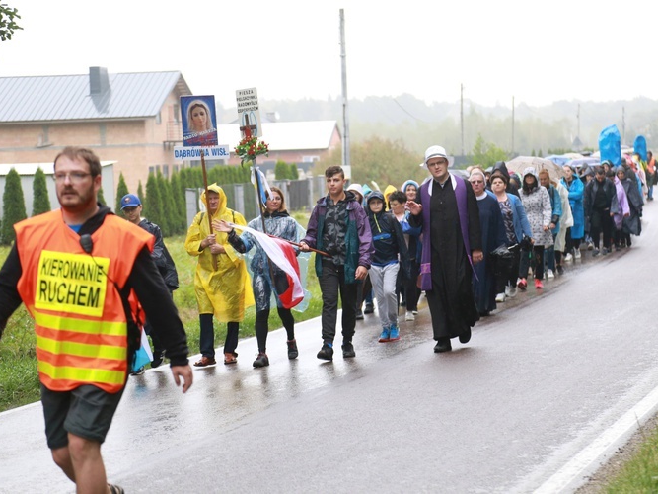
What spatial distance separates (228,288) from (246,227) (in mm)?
734

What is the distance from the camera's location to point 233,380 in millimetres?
10600

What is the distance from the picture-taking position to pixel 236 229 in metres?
11.7

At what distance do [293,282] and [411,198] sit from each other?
370cm

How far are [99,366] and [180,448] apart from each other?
2714 millimetres

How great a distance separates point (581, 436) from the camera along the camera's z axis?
7.64 metres

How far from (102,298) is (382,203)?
333 inches

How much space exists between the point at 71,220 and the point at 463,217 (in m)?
6.97

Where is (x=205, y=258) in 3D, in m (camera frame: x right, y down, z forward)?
(-1.30, 0.12, 11.94)

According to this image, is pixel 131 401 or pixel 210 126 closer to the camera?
pixel 131 401

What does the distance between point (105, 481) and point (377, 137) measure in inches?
2372

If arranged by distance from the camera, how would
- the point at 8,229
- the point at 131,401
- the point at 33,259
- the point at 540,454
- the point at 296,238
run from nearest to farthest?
the point at 33,259
the point at 540,454
the point at 131,401
the point at 296,238
the point at 8,229

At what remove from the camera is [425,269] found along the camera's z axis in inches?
469

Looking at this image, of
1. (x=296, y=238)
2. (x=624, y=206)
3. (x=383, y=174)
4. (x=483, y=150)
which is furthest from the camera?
(x=483, y=150)

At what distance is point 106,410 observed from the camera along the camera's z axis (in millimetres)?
5209

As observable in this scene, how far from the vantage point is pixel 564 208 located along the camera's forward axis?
2006 centimetres

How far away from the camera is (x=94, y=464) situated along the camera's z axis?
202 inches

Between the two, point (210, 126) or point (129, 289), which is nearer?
point (129, 289)

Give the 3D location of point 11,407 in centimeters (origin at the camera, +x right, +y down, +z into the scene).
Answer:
(-285, 144, 1014)

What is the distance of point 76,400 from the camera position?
518 centimetres

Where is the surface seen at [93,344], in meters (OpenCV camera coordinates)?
(-1.09, 0.45, 5.23)

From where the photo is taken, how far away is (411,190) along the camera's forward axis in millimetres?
15252

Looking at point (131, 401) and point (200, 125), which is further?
point (200, 125)
